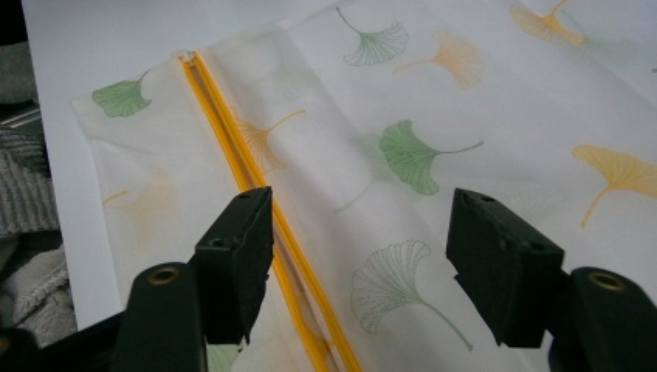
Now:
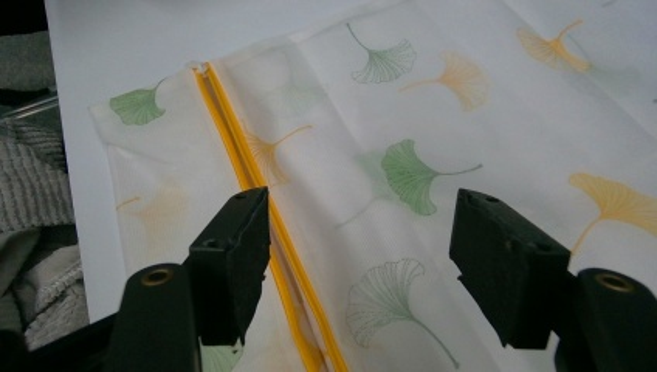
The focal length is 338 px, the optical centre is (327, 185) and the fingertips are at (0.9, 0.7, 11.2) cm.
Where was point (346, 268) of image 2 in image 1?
[348, 254]
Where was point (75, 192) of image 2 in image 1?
[58, 193]
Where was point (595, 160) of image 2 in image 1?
[599, 131]
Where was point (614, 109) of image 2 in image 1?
[613, 80]
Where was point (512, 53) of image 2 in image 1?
[506, 30]
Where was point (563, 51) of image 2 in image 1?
[557, 26]
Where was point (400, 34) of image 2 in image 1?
[391, 17]
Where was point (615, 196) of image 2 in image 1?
[622, 166]
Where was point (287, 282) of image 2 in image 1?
[287, 272]
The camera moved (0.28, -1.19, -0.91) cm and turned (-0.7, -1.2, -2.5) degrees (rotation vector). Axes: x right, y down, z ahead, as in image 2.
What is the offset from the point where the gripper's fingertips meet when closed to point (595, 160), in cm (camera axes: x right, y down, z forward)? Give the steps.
In image 1: (599, 131)
Lens distortion: small
With the camera's turn undone = (599, 131) rotated by (0.7, 1.2, 2.5) degrees = (614, 138)
Disparity in y = 138 - 160 = -22 px
Pixels from centre = 138 - 185 = -47 px
Depth = (focal length · move down - pixels from centre · move ahead) / disparity = (338 · (-1.19) - (-47) · (-0.91)) / (-22) = (-402.22 - 42.77) / (-22) = -444.99 / (-22) = 20.2 cm
Right of the camera ≈ 16.2 cm
Down from the camera ≈ -1.5 cm
Offset = (right, down, depth) - fingertips = (16.2, -1.5, 20.2) - (0.9, 0.7, 11.2) = (15.3, -2.2, 9.0) cm
If I closed now, would that point be between the fingertips? no
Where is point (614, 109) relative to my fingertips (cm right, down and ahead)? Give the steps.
In image 1: (613, 80)
Lens distortion: small
With the camera's turn undone = (613, 80) rotated by (0.7, 1.2, 2.5) degrees = (631, 87)
Disparity in y = 87 - 109 = -22 px
Pixels from centre = 87 - 185 = -98 px
Depth = (focal length · move down - pixels from centre · move ahead) / disparity = (338 · (-1.19) - (-98) · (-0.91)) / (-22) = (-402.22 - 89.18) / (-22) = -491.4 / (-22) = 22.3 cm
Right of the camera ≈ 19.1 cm
Down from the camera ≈ -5.1 cm
Offset = (right, down, depth) - fingertips = (19.1, -5.1, 22.3) - (0.9, 0.7, 11.2) = (18.2, -5.8, 11.1) cm
If I closed now, would that point be between the fingertips? no
